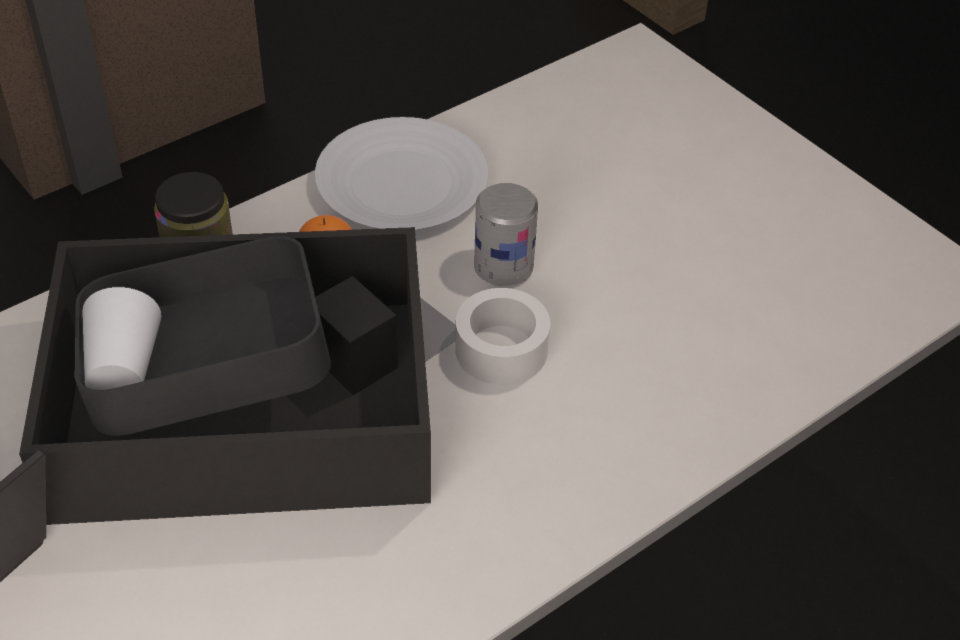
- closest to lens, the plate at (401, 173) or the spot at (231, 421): The spot at (231, 421).
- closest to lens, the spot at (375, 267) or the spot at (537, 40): The spot at (375, 267).
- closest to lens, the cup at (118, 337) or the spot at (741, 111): The cup at (118, 337).
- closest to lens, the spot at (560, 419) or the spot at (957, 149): The spot at (560, 419).
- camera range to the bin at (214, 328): 1.47 m.
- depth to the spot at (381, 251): 1.55 m.
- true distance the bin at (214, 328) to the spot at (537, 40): 2.12 m.
